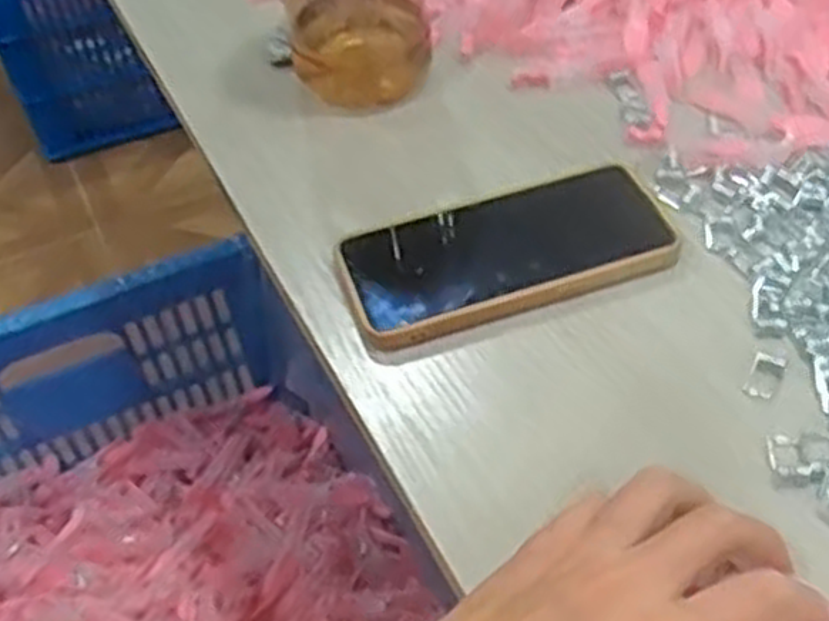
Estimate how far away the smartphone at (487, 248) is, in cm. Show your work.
Edge pixels: (347, 303), (663, 215)
Real size across the line of sight ≈ 16.1 cm
Size in the image = √((663 - 347)² + (303 - 215)²) = 328 px
Focal length ≈ 1030 px
Depth = focal length · real size / size in the image = 1030 · 16.1 / 328 = 50.6 cm
